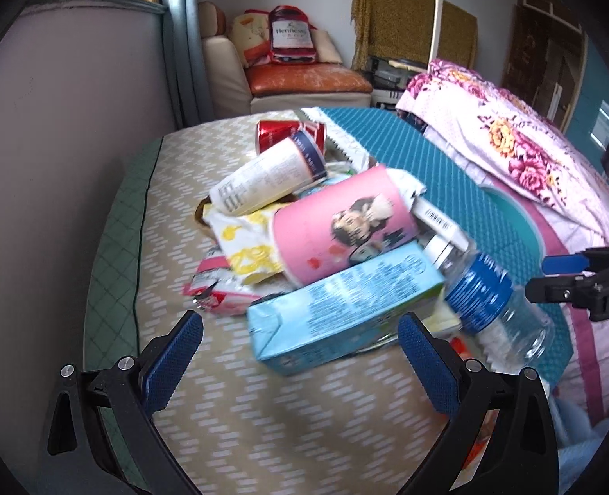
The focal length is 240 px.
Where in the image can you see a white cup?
(266, 178)

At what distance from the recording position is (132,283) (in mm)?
271

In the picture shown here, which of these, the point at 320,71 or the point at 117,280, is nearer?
the point at 117,280

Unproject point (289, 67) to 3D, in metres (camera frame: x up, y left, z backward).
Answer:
(1.061, 0.081, -1.123)

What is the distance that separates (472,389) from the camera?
4.9 centimetres

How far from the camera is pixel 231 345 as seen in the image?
0.228 metres

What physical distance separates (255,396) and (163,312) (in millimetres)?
149

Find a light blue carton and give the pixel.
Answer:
(336, 311)

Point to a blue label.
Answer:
[489, 303]

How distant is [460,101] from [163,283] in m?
0.921

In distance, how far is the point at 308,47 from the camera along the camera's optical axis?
109.8 centimetres

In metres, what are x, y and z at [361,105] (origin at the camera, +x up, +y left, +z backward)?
(0.764, -0.310, -1.109)

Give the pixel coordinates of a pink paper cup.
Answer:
(344, 228)

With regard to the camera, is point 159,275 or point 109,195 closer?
point 159,275

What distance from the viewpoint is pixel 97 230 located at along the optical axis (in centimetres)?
33.8

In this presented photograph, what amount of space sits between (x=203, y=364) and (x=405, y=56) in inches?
73.71

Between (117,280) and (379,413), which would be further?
(117,280)

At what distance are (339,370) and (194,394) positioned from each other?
0.492 ft

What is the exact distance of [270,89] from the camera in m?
0.944

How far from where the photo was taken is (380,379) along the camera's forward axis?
0.670ft

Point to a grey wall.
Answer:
(70, 150)

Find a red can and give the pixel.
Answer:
(282, 133)

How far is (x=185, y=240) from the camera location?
1.040 ft
